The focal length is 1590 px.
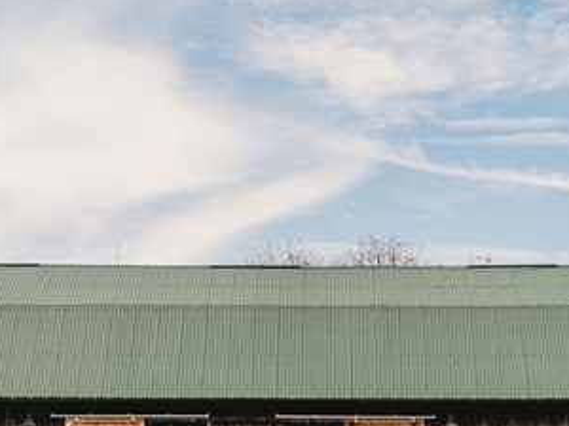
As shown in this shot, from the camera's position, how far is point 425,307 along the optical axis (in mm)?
41788

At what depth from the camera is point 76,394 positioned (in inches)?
1568

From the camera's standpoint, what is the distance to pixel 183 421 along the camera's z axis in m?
40.4

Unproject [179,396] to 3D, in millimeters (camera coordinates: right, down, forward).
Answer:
(-2630, 4599, 39660)

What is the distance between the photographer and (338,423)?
40010mm

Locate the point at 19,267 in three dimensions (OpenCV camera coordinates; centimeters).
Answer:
(-728, 152, 4390)

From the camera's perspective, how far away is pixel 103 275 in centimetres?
4370

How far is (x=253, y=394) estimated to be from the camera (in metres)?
39.6

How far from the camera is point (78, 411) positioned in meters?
40.1

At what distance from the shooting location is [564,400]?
3939 centimetres

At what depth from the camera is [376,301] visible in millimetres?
42094
